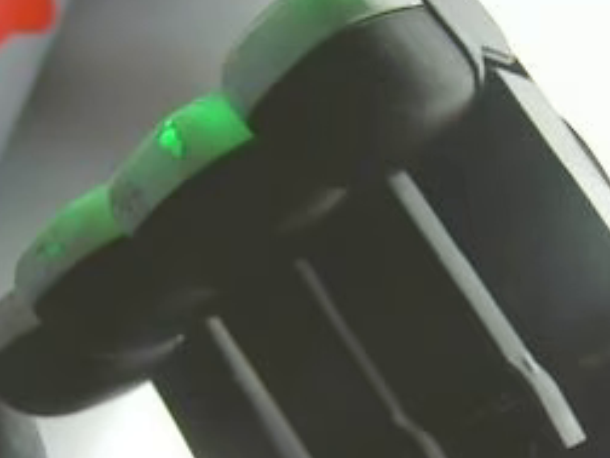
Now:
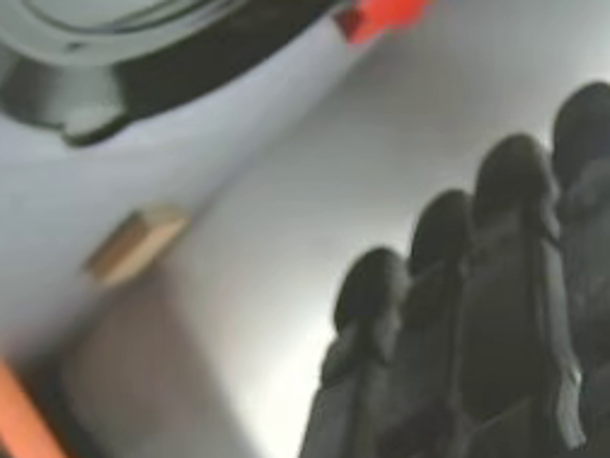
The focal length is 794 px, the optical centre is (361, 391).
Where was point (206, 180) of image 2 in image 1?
out of view
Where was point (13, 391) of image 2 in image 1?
out of view
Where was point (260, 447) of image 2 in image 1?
out of view
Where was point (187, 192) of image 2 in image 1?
out of view
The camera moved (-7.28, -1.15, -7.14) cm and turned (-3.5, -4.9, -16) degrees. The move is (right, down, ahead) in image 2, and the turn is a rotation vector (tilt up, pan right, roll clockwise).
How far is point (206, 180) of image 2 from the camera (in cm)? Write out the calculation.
Match in image 1: out of view, so can't triangulate
Depth by eye ≈ 46.4 cm
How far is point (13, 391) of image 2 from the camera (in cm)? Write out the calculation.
Match in image 1: out of view, so can't triangulate
Depth by eye ≈ 54.1 cm
